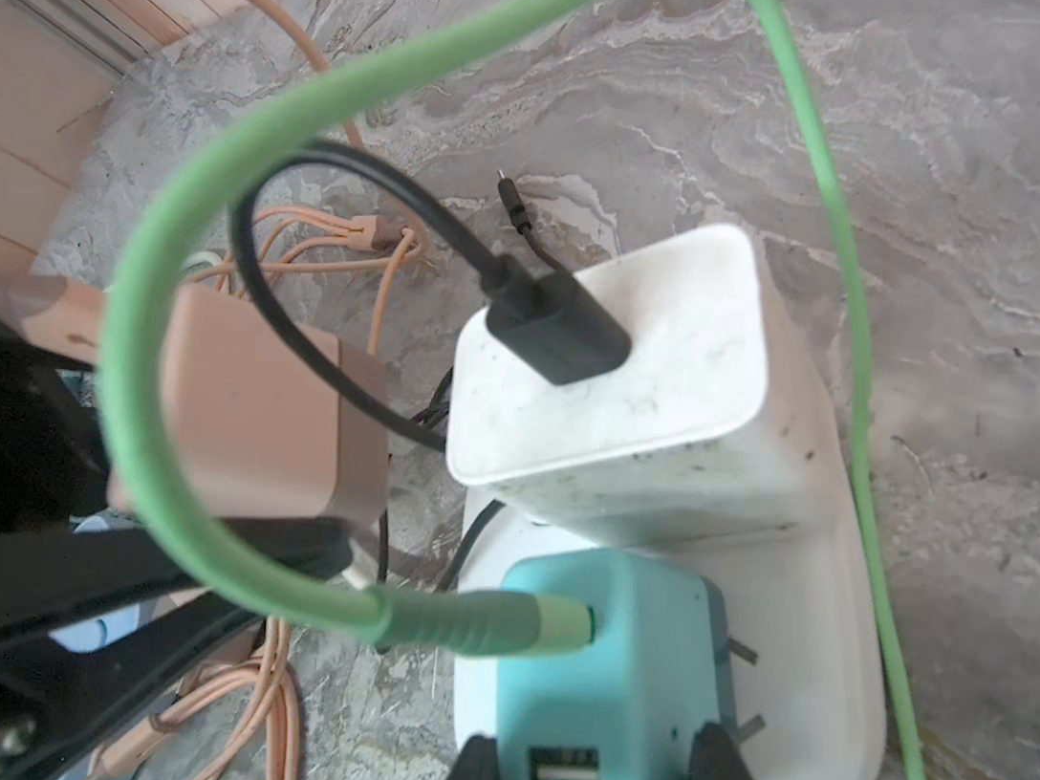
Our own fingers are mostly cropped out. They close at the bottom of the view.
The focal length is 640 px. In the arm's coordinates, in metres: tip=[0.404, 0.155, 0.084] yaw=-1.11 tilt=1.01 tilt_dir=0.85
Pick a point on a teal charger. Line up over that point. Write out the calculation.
Teal charger: pixel (606, 711)
Going straight down, the gripper lands at: (570, 768)
Offset right in the picture ≈ 0.010 m
Offset up in the picture ≈ 0.007 m
Picture right, in the arm's axes = (cos(yaw), sin(yaw)) = (cos(-1.11), sin(-1.11)) = (0.445, -0.896)
Picture up, in the arm's axes = (-sin(yaw), cos(yaw)) = (0.896, 0.445)
Move = offset right × picture right + offset up × picture up = 0.010 × (0.445, -0.896) + 0.007 × (0.896, 0.445) = (0.011, -0.006) m
New position = tip + move = (0.404, 0.155) + (0.011, -0.006) = (0.415, 0.149) m
Distance to move = √(0.011² + (-0.006)²) = 0.013 m
Lined up before the move (within 0.02 m)? 0.013 < 0.02, so yes
